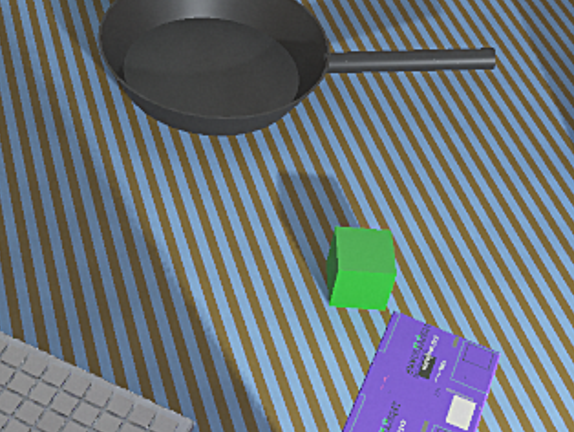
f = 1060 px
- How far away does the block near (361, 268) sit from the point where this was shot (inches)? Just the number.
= 35.1
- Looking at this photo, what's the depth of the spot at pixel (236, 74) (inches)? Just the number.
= 43.8
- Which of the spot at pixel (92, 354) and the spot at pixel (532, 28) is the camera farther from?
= spot at pixel (532, 28)
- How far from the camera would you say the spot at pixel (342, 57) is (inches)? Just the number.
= 42.8
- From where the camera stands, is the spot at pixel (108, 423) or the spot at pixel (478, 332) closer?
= spot at pixel (108, 423)
